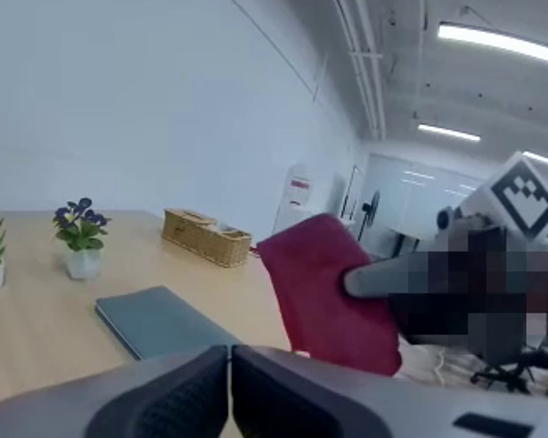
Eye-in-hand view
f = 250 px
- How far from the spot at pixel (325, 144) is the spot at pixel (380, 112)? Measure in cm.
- roughly 147.3 centimeters
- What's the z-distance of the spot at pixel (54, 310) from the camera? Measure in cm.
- It's roughly 29.0 centimeters from the lens.
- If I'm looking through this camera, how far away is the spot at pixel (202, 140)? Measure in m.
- I'd say 1.440 meters.
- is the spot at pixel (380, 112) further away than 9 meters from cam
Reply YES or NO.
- NO
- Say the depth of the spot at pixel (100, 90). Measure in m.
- Depth: 0.825 meters.
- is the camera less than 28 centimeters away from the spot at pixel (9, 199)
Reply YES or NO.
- NO
